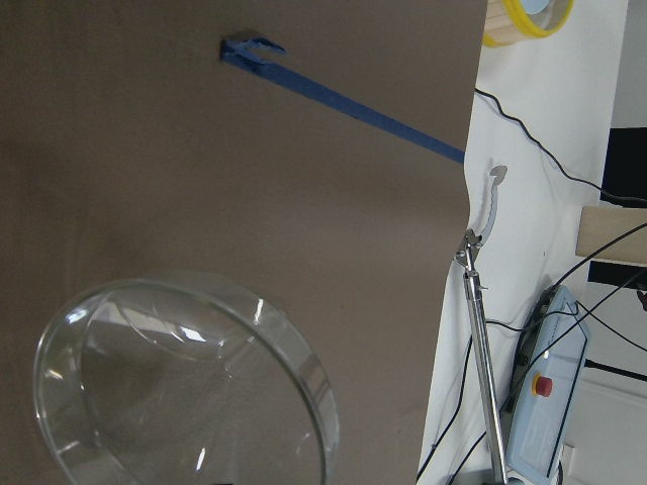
[request] camera to the spot at pixel (89, 132) distance pls
(a) 18.5 centimetres (b) 9.6 centimetres
[reply] a
[request] I need to know which is nearer the camera, the spot at pixel (401, 374) or the spot at pixel (165, 316).
(a) the spot at pixel (401, 374) (b) the spot at pixel (165, 316)
[reply] b
[request] Please report the distance between the lens and the spot at pixel (253, 198).
(a) 24.0 centimetres (b) 12.8 centimetres (c) 84.0 centimetres (d) 44.9 centimetres
[reply] a
[request] Camera distance of the spot at pixel (149, 367)?
(a) 20.8 centimetres (b) 37.7 centimetres (c) 68.3 centimetres
[reply] a
[request] Give the depth of the spot at pixel (432, 107) relative to the camera.
(a) 33.3 centimetres (b) 16.1 centimetres (c) 3.8 centimetres (d) 7.8 centimetres
[reply] a
[request] Camera distance of the spot at pixel (443, 56)?
(a) 33.5 centimetres (b) 58.8 centimetres (c) 19.1 centimetres (d) 10.9 centimetres
[reply] a
[request] I want to know how far the spot at pixel (443, 56) is from the spot at pixel (149, 367).
(a) 28.0 centimetres (b) 41.8 centimetres
[reply] a
